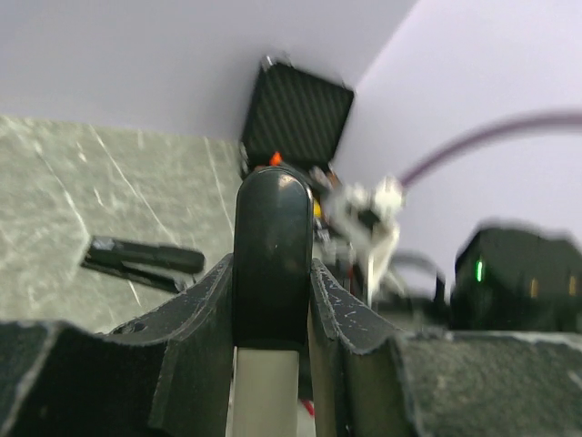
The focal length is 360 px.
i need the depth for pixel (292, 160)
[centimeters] 86.9
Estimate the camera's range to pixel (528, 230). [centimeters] 21.2
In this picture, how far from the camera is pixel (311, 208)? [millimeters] 135
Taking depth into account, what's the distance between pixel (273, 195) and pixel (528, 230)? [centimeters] 17.0
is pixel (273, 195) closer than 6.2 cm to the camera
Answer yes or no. No
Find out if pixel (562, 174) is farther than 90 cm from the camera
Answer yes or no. No
